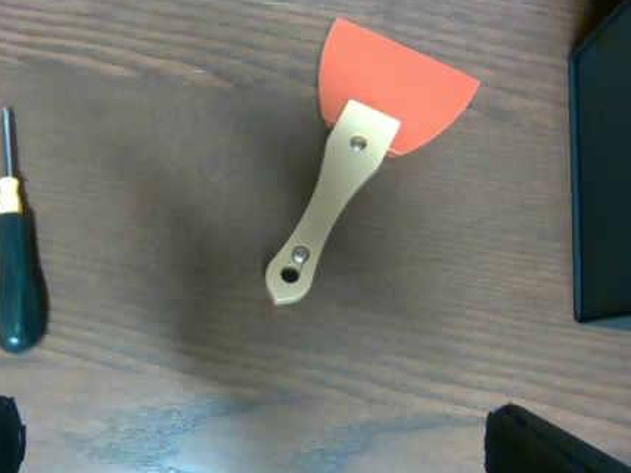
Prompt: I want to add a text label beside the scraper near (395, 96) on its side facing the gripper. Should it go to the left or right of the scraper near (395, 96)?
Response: left

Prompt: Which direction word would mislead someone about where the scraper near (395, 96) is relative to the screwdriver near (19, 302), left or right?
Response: left

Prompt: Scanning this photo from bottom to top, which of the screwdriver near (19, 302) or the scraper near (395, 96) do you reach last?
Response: the scraper

